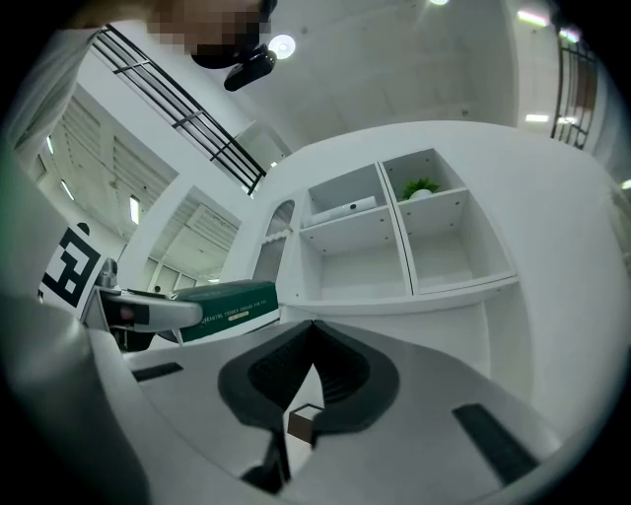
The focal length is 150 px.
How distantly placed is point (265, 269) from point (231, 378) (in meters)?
0.633

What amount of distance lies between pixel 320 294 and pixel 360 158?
1.167m

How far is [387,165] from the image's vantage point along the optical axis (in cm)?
59.9

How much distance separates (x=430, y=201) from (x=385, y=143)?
1.057m

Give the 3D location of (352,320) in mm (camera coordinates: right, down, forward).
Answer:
(148, 290, 572)

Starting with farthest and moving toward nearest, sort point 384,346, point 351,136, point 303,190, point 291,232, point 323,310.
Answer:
point 351,136, point 303,190, point 291,232, point 323,310, point 384,346

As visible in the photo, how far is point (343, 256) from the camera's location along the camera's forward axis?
745 mm

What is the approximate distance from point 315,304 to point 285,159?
8.871ft

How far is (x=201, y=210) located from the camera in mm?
1797

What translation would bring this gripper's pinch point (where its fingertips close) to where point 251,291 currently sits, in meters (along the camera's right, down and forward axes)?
(-0.089, 0.009, 0.099)

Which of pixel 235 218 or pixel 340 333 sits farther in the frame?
pixel 235 218

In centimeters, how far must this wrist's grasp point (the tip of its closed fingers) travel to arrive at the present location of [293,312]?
45.7

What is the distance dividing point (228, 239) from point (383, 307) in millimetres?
2895

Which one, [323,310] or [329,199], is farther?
[329,199]

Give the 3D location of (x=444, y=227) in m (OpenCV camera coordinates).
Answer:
(0.520, -0.092, 0.494)

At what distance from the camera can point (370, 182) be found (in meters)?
0.707

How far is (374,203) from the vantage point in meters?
0.508

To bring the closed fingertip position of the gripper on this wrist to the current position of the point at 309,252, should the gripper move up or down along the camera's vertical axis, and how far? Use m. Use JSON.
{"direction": "up", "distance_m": 0.038}

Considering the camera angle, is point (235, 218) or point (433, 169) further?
point (235, 218)

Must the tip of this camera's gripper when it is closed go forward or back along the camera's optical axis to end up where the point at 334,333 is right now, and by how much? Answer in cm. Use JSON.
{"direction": "back", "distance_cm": 2.0}

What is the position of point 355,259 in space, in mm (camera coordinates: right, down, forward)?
(188, 48, 703)

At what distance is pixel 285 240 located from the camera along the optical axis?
0.670 m

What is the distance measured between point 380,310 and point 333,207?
2.108 ft

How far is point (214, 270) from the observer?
3926mm

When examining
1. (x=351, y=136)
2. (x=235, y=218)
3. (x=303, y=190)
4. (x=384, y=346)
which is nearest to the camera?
(x=384, y=346)

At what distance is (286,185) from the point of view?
1.635 m

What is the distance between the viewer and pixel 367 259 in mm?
671
